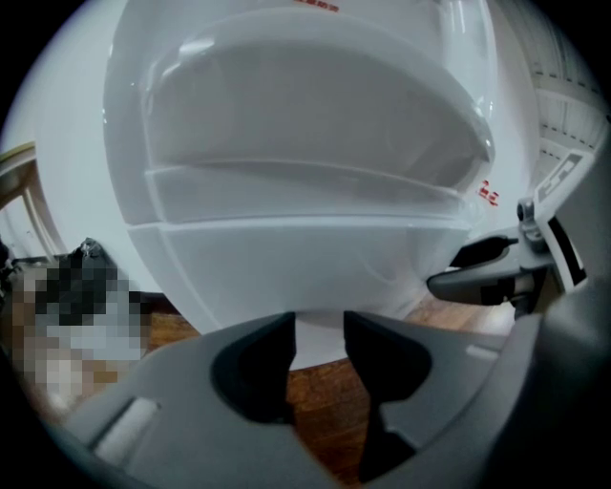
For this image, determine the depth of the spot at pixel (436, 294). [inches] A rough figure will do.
Somewhere near 5 in.

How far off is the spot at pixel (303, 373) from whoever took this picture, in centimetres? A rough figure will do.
About 26 cm.

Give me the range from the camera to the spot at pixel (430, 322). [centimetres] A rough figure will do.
Looks like 37 cm.

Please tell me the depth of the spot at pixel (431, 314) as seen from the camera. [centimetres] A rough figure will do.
Roughly 39 cm from the viewpoint.

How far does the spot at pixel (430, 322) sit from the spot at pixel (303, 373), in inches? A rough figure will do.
Around 18 in, point to point.

